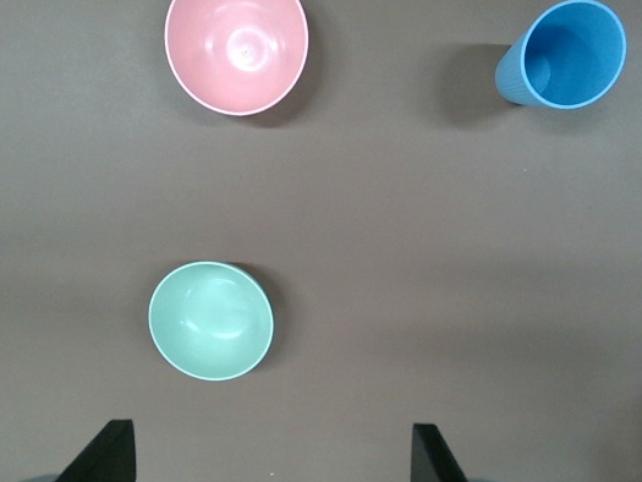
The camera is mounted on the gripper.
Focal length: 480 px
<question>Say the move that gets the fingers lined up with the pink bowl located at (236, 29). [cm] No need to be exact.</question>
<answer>left 6; up 26</answer>
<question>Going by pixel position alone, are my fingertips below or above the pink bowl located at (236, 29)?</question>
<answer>below</answer>
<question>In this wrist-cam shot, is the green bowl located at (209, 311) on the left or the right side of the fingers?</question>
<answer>left</answer>
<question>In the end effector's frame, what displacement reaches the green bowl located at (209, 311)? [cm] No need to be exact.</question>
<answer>left 10; down 4; forward 39</answer>
